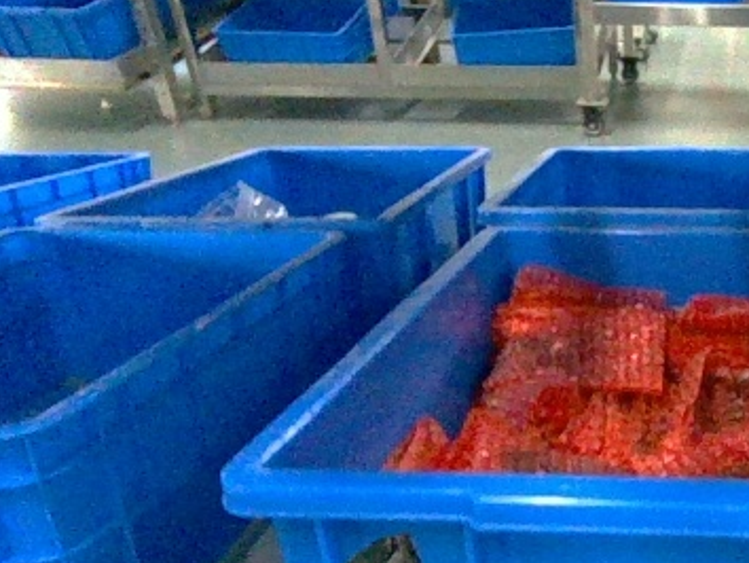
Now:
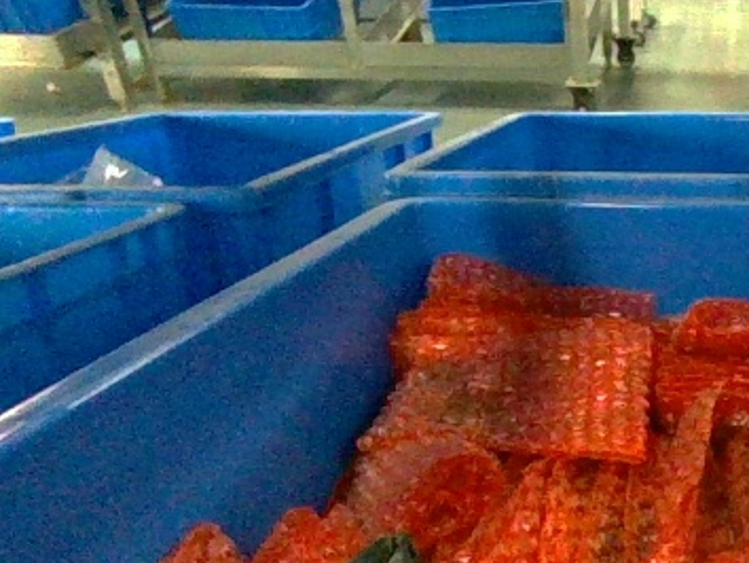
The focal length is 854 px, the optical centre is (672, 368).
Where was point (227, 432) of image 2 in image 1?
[426, 371]
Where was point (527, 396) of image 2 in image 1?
[587, 356]
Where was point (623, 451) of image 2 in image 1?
[649, 387]
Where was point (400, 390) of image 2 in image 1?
[504, 354]
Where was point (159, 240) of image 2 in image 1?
[333, 256]
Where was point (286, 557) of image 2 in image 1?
[479, 429]
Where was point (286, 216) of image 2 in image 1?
[401, 238]
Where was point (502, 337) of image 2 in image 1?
[566, 320]
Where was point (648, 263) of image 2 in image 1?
[661, 271]
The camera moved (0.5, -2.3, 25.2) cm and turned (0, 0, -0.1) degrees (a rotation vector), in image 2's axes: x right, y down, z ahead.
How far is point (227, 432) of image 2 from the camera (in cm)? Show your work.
In image 1: (426, 371)
Lens distortion: small
Corrected for the turn = (426, 371) rotated by (0, 0, 0.1) degrees = (426, 371)
Disparity in x = 426 - 227 = 199 px
Pixels from centre = 426 - 672 = -246 px
Depth = (focal length * move right - pixels from centre * move ahead) / disparity = (854 * 0.5 - (-246) * 25.2) / 199 = (427 - (-6199.2)) / 199 = 6626.2 / 199 = 33.3 cm
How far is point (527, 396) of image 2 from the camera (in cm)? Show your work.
In image 1: (587, 356)
Lens distortion: small
Corrected for the turn = (587, 356) rotated by (0, 0, 0.1) degrees = (587, 356)
Disparity in x = 587 - 527 = 60 px
Pixels from centre = 587 - 672 = -85 px
Depth = (focal length * move right - pixels from centre * move ahead) / disparity = (854 * 0.5 - (-85) * 25.2) / 60 = (427 - (-2142)) / 60 = 2569 / 60 = 42.8 cm
